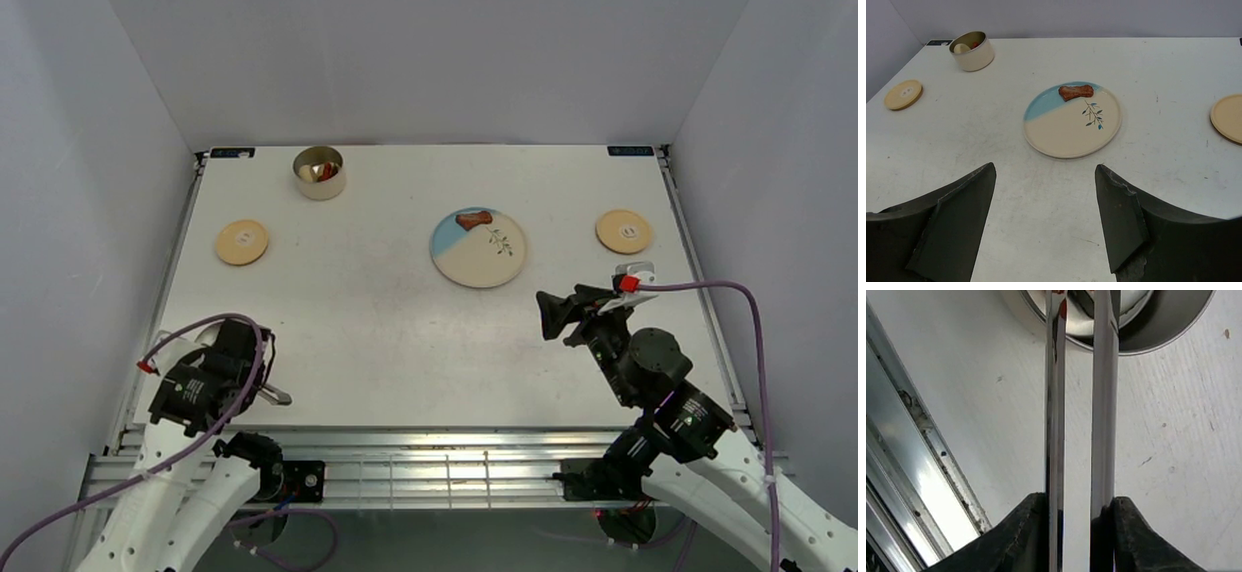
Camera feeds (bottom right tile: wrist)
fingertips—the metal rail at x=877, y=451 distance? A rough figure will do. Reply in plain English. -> Straight-line range from the fingertips to the metal rail at x=877, y=451: 16 centimeters.
